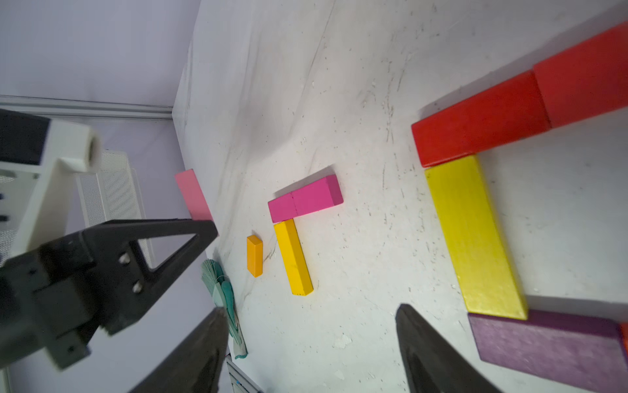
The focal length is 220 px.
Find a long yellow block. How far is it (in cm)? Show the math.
Location: (253, 243)
Endpoints: (254, 235), (254, 276)
Apparent size = 276 - 235 = 41 px
Real size ≈ 6.7 cm
Depth = focal length × real size / apparent size = 220 × 6.7 / 41 = 36.0 cm
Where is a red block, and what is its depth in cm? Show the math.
Location: (502, 115)
Endpoints: (471, 97), (487, 149)
Apparent size = √((487 - 471)² + (149 - 97)²) = 54 px
Real size ≈ 2.9 cm
Depth = focal length × real size / apparent size = 220 × 2.9 / 54 = 11.8 cm
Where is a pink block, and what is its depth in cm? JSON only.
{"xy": [186, 177], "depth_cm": 20.6}
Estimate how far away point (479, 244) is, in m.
0.133
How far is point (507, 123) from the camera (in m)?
0.115
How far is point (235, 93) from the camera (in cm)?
36.1
